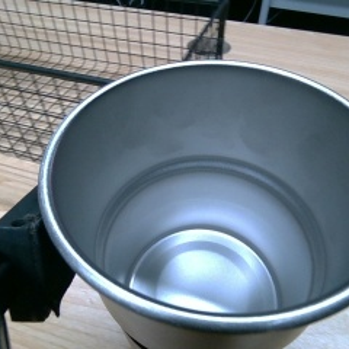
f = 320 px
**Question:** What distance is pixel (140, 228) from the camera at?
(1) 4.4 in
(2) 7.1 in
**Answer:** 1

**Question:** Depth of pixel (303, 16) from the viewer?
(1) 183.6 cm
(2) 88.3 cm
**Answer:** 1

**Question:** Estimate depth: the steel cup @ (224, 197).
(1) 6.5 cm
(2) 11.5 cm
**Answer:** 2

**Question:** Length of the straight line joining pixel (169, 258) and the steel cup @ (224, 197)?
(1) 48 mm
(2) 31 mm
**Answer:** 2

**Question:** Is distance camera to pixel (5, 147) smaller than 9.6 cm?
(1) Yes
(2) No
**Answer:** 2

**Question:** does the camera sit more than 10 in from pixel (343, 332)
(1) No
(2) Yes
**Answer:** 1

